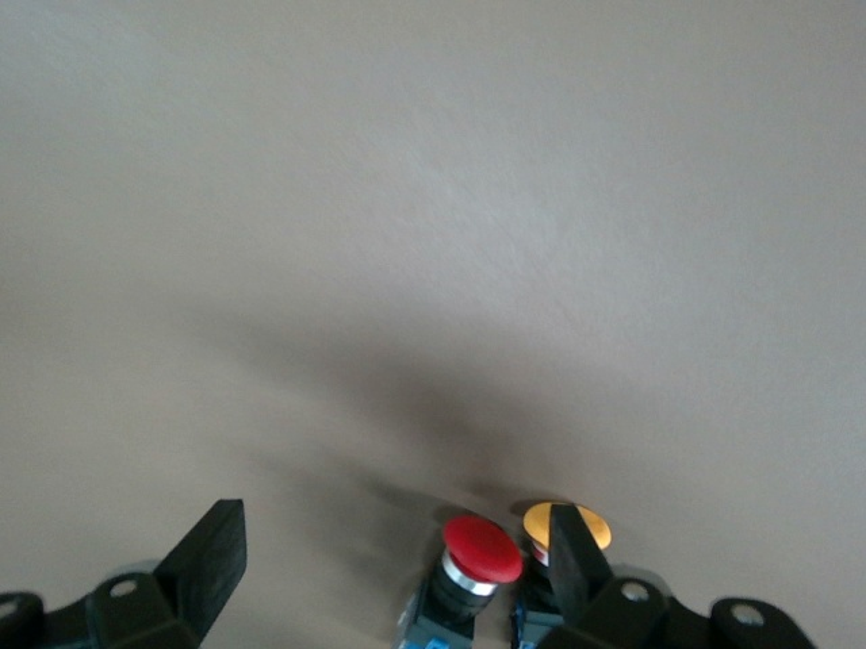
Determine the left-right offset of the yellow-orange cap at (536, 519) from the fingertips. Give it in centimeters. 5.7 cm to the right
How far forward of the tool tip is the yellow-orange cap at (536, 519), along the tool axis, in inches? 2.8 in
